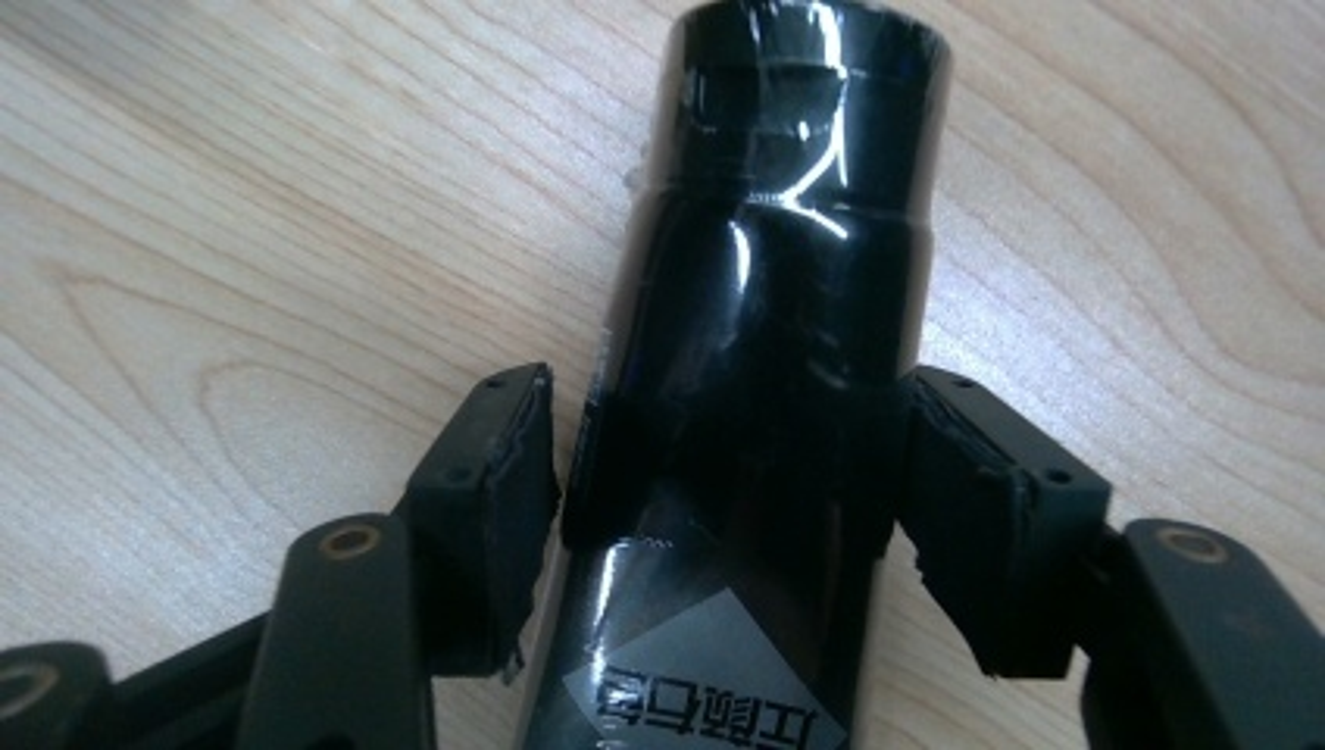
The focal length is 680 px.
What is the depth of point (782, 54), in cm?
7.1
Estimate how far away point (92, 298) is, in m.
0.112
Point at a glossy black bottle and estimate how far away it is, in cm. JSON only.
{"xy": [742, 445], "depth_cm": 7.2}
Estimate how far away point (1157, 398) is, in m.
0.115
